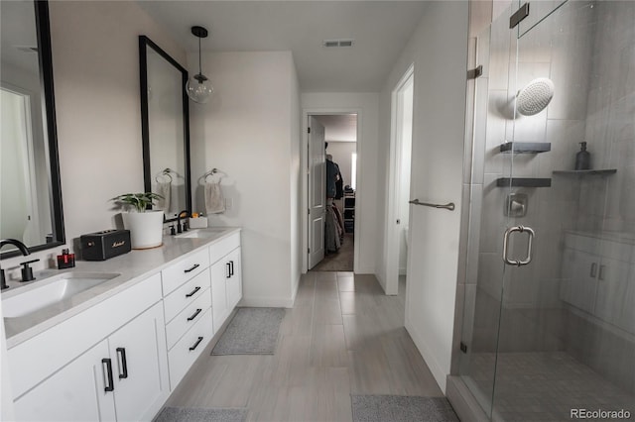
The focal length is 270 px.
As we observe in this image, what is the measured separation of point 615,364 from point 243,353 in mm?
2265

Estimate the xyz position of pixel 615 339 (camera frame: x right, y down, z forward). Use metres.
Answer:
(1.61, 0.70, 1.44)

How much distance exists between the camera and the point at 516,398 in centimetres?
138

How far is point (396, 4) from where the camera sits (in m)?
1.91

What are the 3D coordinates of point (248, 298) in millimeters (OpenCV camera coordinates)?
(-732, 932, 2818)

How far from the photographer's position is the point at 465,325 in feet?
5.12

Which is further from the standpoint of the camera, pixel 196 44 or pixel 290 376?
pixel 196 44

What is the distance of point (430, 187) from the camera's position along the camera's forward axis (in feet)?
6.46

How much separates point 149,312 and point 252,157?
1.74 meters

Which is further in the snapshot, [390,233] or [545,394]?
[390,233]

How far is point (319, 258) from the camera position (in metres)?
4.43

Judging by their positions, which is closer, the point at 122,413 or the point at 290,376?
the point at 122,413

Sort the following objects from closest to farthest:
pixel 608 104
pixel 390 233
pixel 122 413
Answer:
1. pixel 122 413
2. pixel 608 104
3. pixel 390 233

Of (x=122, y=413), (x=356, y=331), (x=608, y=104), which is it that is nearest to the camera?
(x=122, y=413)

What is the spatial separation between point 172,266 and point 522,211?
201 cm

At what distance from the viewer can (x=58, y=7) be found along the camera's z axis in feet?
4.48

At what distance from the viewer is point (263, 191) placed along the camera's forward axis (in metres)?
2.72

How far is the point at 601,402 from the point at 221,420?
78.0 inches

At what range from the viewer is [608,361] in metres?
1.44

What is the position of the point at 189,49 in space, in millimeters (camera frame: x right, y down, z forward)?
(-1255, -1585, 2594)

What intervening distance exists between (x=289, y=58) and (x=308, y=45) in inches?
9.1

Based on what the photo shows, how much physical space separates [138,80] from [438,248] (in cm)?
247

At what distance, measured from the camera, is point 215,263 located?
6.97ft
